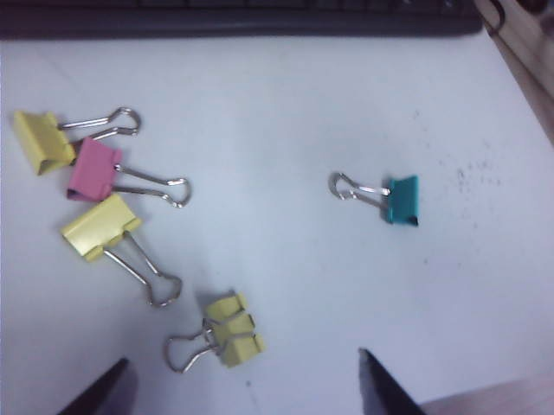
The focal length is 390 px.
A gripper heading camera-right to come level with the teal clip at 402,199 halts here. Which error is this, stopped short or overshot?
stopped short
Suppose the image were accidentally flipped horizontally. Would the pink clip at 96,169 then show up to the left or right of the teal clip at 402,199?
right
